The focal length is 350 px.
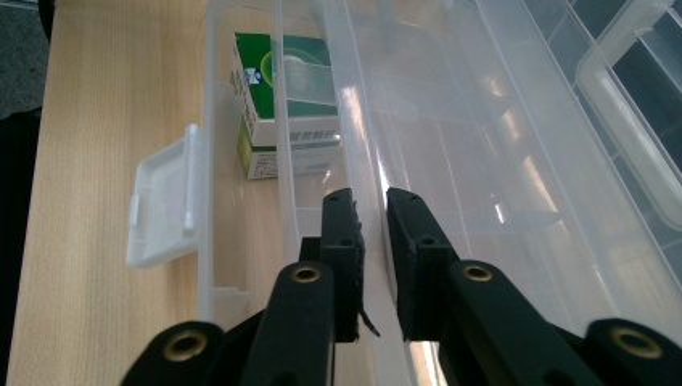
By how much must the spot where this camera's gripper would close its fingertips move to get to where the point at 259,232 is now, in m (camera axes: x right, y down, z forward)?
(-0.073, 0.025, 0.165)

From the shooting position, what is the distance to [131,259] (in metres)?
0.185

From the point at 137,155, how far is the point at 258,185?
9.5cm

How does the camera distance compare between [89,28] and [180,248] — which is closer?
[180,248]

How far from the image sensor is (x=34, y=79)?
36.83 inches

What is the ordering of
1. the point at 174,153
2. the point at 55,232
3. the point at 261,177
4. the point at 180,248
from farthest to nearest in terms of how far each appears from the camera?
the point at 261,177 → the point at 55,232 → the point at 174,153 → the point at 180,248

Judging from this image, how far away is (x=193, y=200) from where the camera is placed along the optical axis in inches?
6.74

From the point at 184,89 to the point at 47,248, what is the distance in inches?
6.58

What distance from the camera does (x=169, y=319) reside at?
0.745 feet

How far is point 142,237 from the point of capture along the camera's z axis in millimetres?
191

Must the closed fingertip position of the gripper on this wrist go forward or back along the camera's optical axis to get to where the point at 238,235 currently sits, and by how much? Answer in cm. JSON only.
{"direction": "forward", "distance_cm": 15.7}

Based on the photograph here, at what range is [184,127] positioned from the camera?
0.298m

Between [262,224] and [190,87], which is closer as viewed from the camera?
[262,224]

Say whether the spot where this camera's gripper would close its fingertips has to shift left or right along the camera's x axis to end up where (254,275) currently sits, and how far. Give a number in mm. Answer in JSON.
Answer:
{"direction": "left", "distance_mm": 72}

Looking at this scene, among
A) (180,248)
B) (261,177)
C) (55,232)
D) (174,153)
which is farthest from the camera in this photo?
(261,177)

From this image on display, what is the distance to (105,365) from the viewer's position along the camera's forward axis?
0.672 ft

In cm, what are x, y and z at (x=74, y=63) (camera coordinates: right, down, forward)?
(-22.4, -10.9, 29.3)

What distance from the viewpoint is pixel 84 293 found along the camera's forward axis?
0.716 ft

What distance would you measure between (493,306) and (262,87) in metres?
0.227

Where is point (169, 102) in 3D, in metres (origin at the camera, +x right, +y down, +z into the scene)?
(-0.150, -0.080, 0.306)

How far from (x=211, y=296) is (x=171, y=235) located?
5.0 cm

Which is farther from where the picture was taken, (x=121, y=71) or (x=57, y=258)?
(x=121, y=71)

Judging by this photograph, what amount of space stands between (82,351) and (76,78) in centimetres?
21.6

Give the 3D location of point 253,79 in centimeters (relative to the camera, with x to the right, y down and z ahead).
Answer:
(-6.2, -8.1, 25.0)

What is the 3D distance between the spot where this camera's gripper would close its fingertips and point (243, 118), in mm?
189

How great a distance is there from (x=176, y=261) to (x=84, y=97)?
6.28 inches

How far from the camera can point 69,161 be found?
0.253 meters
